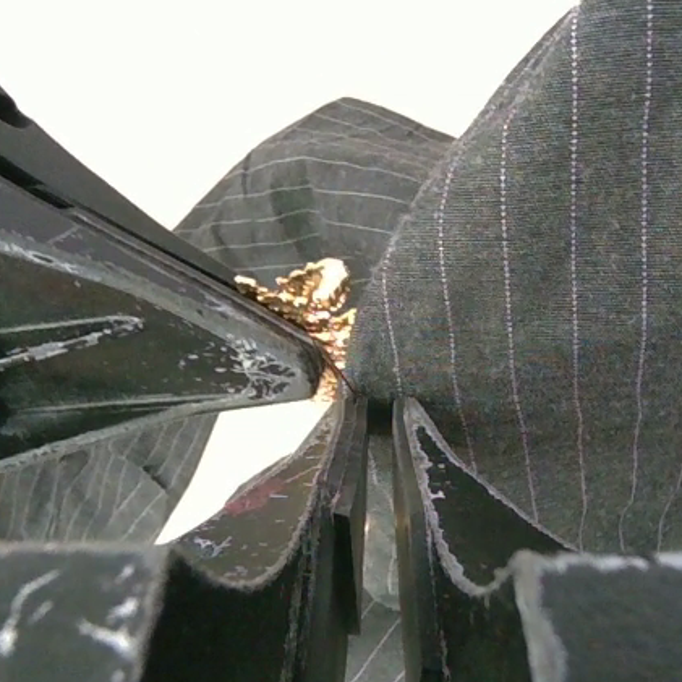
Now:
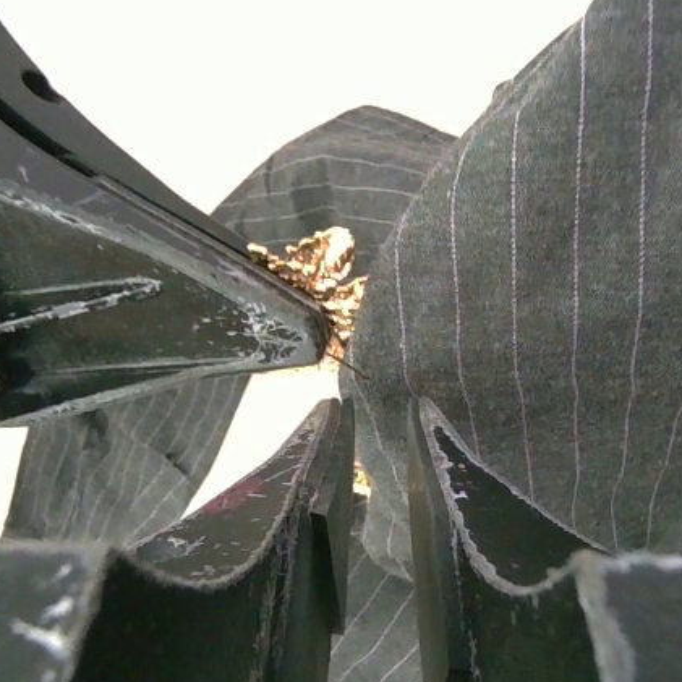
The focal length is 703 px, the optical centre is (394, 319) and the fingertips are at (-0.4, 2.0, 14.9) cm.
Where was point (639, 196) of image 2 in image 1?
[640, 214]
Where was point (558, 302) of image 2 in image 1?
[556, 326]
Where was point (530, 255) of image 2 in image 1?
[524, 278]
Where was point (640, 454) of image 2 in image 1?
[651, 482]
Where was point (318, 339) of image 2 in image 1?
[312, 374]
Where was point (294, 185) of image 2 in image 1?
[272, 187]
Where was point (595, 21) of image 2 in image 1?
[587, 23]
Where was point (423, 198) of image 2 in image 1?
[411, 219]
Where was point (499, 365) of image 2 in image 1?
[497, 389]
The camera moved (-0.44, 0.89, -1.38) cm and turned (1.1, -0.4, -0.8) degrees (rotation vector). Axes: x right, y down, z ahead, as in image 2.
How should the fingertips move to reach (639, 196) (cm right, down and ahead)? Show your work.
Same point in image 1: (640, 214)
Lens distortion: small
Corrected for the turn = (640, 214) rotated by (-1.1, 0.4, 0.8) degrees = (646, 231)
Shift in y = 231 − 196 = 35 px
Pixels from centre = 231 − 319 = -88 px
Depth = (focal length × move down − pixels from centre × move ahead) / shift = (703 × 0.89 − (-88) × (-1.38)) / 35 = (625.67 − 121.44) / 35 = 504.23 / 35 = 14.4 cm
Right of the camera = (x − centre x) × depth / focal length = (639 − 394) × 14.4 / 703 = 5.0 cm
Down from the camera = (y − centre y) × depth / focal length = (196 − 319) × 14.4 / 703 = -2.5 cm
Offset = (right, down, depth) − fingertips = (5.0, -2.5, 14.4) − (-0.4, 2.0, 14.9) = (5.4, -4.5, -0.5) cm
Between the fingers? no
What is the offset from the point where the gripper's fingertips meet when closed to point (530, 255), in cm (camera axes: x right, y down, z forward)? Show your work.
Same point in image 1: (524, 278)
Lens distortion: small
Corrected for the turn = (524, 278) rotated by (-1.1, 0.4, 0.8) degrees = (529, 293)
Shift in y = 293 − 255 = 38 px
Pixels from centre = 293 − 319 = -26 px
Depth = (focal length × move down − pixels from centre × move ahead) / shift = (703 × 0.89 − (-26) × (-1.38)) / 38 = (625.67 − 35.88) / 38 = 589.79 / 38 = 15.5 cm
Right of the camera = (x − centre x) × depth / focal length = (530 − 394) × 15.5 / 703 = 3.0 cm
Down from the camera = (y − centre y) × depth / focal length = (255 − 319) × 15.5 / 703 = -1.4 cm
Offset = (right, down, depth) − fingertips = (3.0, -1.4, 15.5) − (-0.4, 2.0, 14.9) = (3.4, -3.4, 0.6) cm
Between the fingers? no
